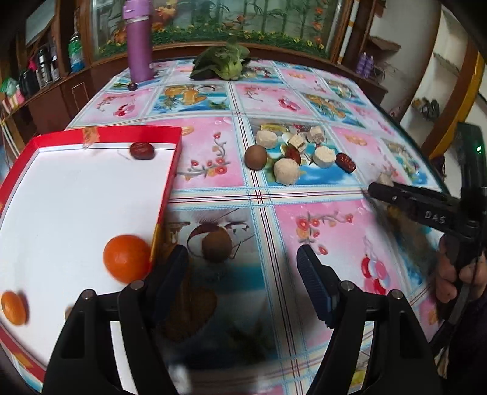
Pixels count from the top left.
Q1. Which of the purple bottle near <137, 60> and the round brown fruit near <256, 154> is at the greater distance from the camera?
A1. Looks like the purple bottle.

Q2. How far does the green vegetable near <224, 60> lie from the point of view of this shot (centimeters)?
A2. About 29.5 centimeters.

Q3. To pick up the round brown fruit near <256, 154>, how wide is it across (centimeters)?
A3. About 2.2 centimeters.

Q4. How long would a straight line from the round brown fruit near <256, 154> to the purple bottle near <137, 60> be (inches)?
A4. Looks like 15.0 inches.

